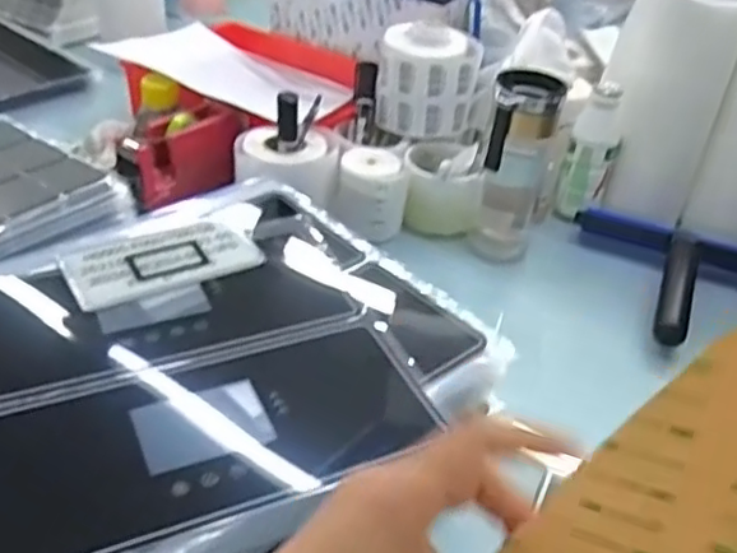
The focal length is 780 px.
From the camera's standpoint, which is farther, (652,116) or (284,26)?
(284,26)

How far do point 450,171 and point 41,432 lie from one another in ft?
1.46

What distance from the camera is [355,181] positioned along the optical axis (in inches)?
30.66

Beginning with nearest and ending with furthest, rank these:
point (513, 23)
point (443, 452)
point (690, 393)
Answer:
point (690, 393) < point (443, 452) < point (513, 23)

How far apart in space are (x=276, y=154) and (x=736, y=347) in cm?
61.0

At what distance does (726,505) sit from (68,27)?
114.1cm

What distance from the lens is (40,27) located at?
3.801ft

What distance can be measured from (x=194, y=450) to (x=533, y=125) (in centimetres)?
43.1

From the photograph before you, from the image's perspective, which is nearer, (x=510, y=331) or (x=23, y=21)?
(x=510, y=331)

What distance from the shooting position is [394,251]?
2.706ft

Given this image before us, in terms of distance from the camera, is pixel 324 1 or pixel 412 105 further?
pixel 324 1

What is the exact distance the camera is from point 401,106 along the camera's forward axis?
0.83m

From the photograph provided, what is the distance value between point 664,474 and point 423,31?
0.67 meters

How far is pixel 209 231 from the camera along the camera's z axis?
0.66 metres

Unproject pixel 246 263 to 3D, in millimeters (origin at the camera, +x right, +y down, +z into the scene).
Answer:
(-101, -11, 647)

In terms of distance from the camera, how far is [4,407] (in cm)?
49.4

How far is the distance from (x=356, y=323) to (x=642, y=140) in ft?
1.42

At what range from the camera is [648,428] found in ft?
0.78

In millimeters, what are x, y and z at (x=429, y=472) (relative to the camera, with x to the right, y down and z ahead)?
(21, 67, 267)

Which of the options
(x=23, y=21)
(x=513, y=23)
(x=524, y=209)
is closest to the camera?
(x=524, y=209)

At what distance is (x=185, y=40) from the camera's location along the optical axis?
971mm

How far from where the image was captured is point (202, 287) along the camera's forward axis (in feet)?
2.00

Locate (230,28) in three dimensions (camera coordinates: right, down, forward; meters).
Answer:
(-0.191, -0.342, 1.078)
